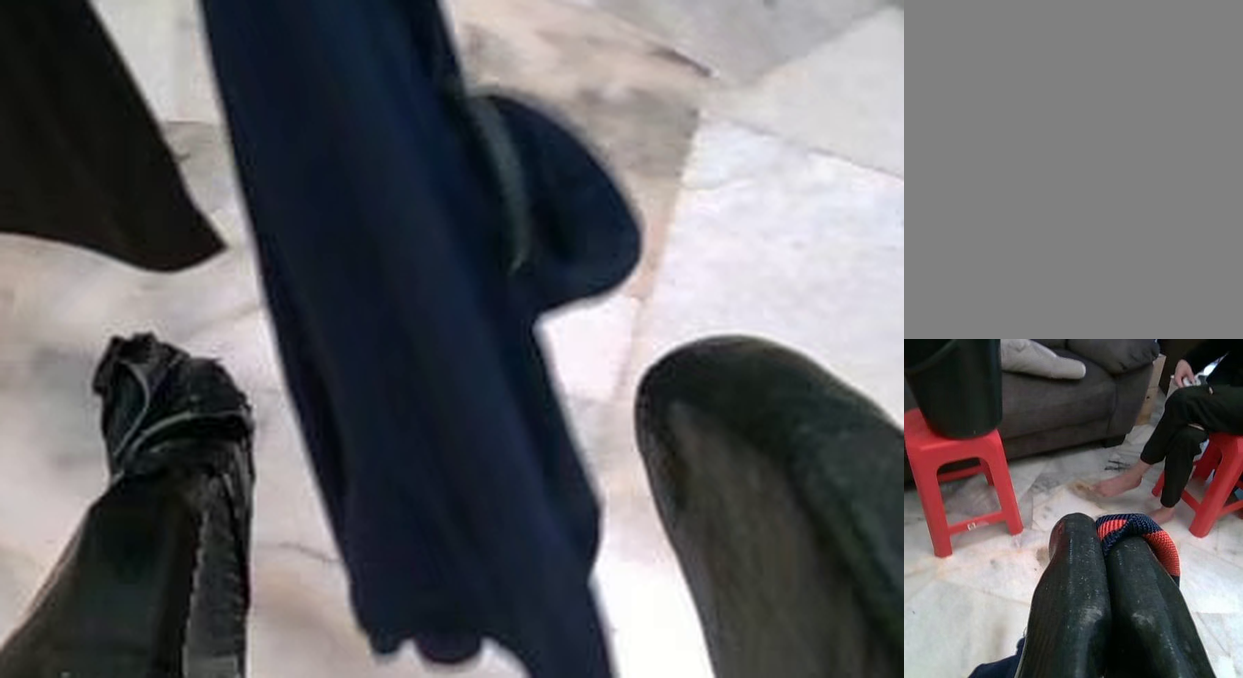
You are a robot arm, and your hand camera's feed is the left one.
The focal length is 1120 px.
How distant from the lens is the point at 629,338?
3.169 ft

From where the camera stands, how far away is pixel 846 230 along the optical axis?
100.8 cm

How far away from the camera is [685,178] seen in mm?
1059

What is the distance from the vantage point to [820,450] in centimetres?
7.5

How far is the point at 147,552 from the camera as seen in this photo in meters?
0.07

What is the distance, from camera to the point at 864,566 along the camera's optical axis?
0.221ft

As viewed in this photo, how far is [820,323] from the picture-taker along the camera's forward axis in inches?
37.73

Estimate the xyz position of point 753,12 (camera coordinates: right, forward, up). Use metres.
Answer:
(0.291, 1.171, 0.317)

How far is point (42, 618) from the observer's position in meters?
0.06

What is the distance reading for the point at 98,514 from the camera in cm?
7.4

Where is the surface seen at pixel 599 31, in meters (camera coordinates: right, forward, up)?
(0.144, 1.181, 0.306)

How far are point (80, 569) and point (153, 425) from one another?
30mm

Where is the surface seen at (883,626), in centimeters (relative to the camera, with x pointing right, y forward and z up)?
(2.4, 6.4, -1.6)
